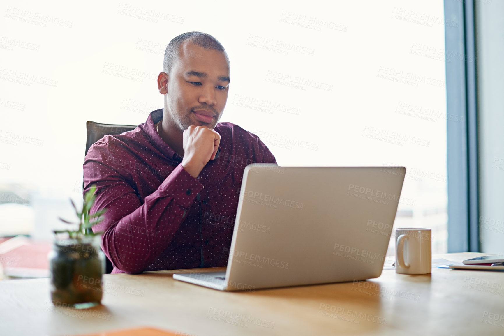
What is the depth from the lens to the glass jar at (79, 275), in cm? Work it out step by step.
Edges: (77, 237), (77, 308)
Actual span parallel to the image plane ≈ 10.9 cm
Span in pixels = 308 - 237 = 71 px
Focal length ≈ 430 px
Depth = focal length * actual span / span in pixels = 430 * 10.9 / 71 = 66.0 cm
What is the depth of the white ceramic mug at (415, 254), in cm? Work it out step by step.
Edges: (413, 228), (413, 274)
Actual span parallel to the image plane ≈ 10.9 cm
Span in pixels = 274 - 228 = 46 px
Depth = focal length * actual span / span in pixels = 430 * 10.9 / 46 = 101.9 cm
